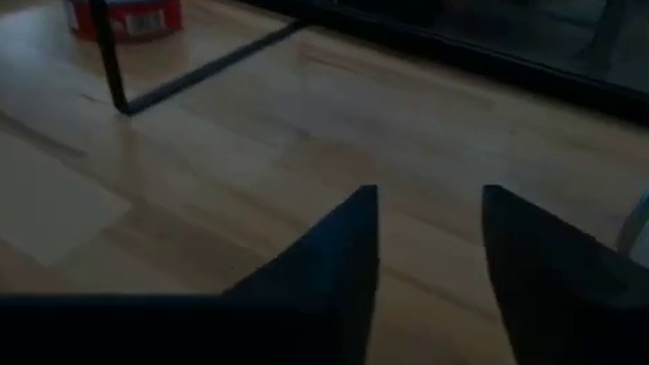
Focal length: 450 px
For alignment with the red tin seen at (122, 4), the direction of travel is left.
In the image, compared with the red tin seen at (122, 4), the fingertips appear lower.
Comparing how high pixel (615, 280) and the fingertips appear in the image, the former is lower.
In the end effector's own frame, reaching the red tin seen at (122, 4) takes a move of 8.3 inches to the left, 0.9 inches up and 9.6 inches forward.
